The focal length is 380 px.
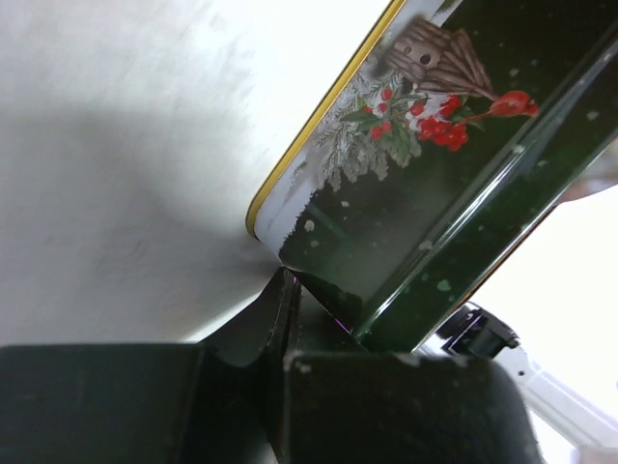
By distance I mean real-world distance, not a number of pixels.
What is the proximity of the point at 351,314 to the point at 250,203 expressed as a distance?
40 millimetres

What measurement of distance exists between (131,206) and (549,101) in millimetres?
88

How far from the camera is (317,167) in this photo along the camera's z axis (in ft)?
0.335

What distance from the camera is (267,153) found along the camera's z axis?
9.4 centimetres

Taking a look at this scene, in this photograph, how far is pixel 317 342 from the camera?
79 millimetres

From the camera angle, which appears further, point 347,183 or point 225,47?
point 347,183

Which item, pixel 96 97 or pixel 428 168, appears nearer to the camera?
pixel 96 97

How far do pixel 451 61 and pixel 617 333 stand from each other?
860mm

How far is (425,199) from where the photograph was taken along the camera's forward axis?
0.091 m

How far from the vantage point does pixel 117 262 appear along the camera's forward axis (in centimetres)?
8.1

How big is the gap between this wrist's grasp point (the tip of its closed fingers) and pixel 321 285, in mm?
44

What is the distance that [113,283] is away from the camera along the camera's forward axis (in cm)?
8.5

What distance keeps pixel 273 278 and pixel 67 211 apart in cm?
7.5

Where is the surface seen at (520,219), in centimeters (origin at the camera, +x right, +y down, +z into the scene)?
(4.7, -0.4, 8.4)

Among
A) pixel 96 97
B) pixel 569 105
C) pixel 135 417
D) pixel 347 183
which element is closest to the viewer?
pixel 135 417

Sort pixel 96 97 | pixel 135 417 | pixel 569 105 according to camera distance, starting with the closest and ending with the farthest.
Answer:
pixel 135 417 → pixel 96 97 → pixel 569 105

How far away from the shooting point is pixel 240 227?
108 millimetres

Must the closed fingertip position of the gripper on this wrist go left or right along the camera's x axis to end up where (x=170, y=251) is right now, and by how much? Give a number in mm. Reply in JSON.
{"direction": "left", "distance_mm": 28}

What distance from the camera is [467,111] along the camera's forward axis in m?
0.086

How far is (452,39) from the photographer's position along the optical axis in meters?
0.086

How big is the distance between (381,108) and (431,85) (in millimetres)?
12

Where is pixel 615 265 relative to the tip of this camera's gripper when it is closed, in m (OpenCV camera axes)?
(0.564, 0.035, 0.530)

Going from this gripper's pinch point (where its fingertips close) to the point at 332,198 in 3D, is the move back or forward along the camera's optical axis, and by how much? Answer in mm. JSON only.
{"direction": "back", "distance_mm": 48}

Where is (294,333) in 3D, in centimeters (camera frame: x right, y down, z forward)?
(-0.3, 2.2, 8.5)

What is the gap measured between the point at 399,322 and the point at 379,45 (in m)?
0.068

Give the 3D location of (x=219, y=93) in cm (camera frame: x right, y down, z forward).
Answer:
(-1.6, -2.7, 7.0)
